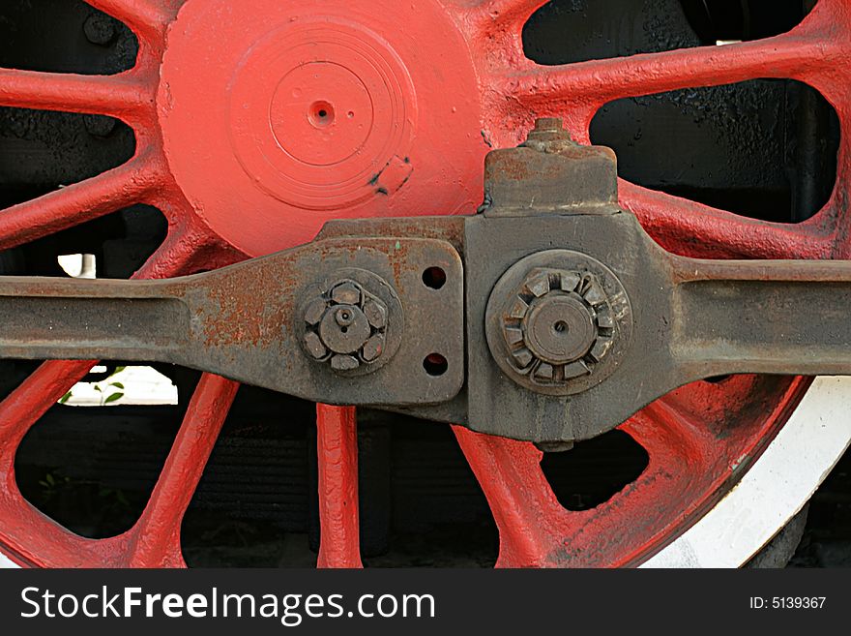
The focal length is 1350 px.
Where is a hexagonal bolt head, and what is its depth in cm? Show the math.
Pixel: (345, 326)
Edges: (340, 372), (350, 280)
Size in pixels = sqrt((350 - 340)**2 + (372 - 280)**2) = 93 px
True size ~ 9.9 cm
Depth = focal length * true size / size in pixels = 1350 * 9.9 / 93 = 143.7 cm
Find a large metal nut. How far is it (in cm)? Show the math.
Pixel: (558, 325)
Edges: (534, 383), (580, 271)
Size in pixels = sqrt((580 - 534)**2 + (383 - 271)**2) = 121 px
True size ~ 12.8 cm
Depth = focal length * true size / size in pixels = 1350 * 12.8 / 121 = 142.8 cm
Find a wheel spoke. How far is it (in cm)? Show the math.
Pixel: (660, 73)
Edges: (500, 93), (831, 49)
Size in pixels = sqrt((831 - 500)**2 + (93 - 49)**2) = 334 px
True size ~ 39.7 cm
Depth = focal length * true size / size in pixels = 1350 * 39.7 / 334 = 160.5 cm
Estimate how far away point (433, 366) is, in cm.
150.2
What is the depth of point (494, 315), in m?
1.438
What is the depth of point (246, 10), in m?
1.558
